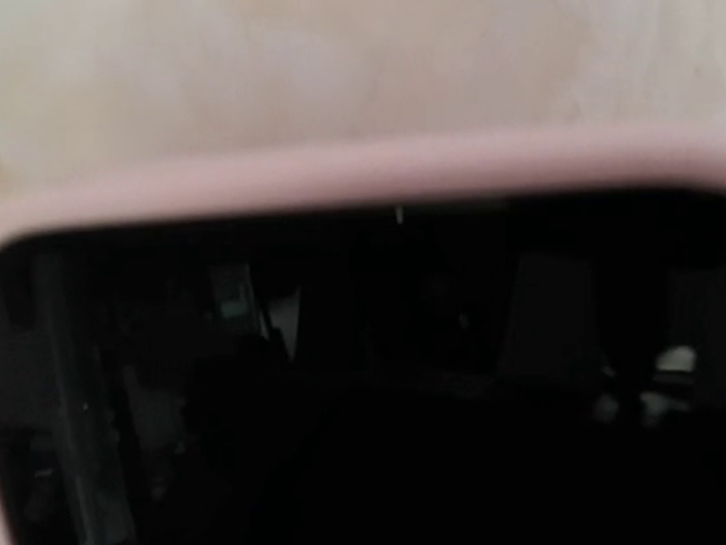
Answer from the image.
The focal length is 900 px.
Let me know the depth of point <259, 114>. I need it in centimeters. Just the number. 13.8
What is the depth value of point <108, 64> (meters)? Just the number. 0.121
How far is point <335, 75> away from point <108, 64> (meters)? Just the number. 0.040
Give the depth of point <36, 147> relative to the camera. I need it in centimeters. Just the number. 11.6
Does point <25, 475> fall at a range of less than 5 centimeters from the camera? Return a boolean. False
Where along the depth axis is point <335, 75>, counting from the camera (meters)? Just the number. 0.147
